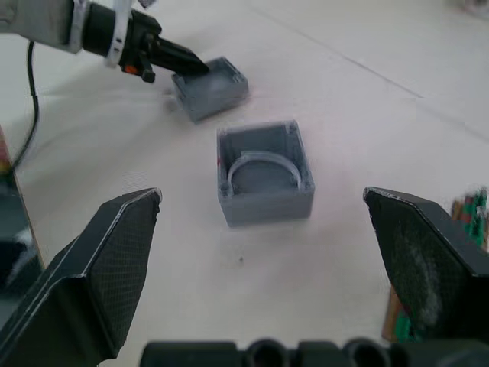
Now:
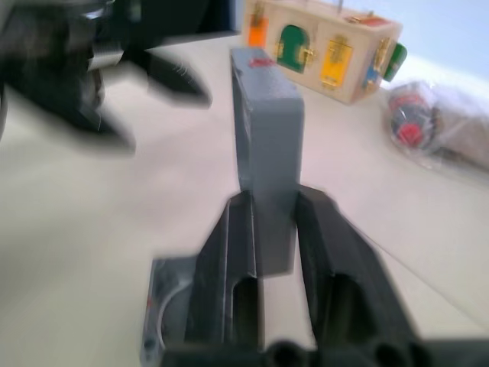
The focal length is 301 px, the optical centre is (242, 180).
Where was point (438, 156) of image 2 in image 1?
out of view
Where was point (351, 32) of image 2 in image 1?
out of view
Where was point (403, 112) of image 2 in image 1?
out of view
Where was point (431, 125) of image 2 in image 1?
out of view
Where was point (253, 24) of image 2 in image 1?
out of view
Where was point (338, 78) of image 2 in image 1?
out of view
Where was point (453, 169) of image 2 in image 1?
out of view
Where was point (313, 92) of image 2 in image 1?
out of view
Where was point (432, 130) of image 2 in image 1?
out of view
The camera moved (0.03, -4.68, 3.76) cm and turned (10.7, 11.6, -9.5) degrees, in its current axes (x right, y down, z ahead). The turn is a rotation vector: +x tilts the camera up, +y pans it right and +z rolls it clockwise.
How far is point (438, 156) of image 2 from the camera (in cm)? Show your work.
In image 1: out of view, so can't triangulate
Depth by eye ≈ 41.9 cm
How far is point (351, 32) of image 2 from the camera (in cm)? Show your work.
In image 1: out of view, so can't triangulate
Depth by eye ≈ 49.1 cm
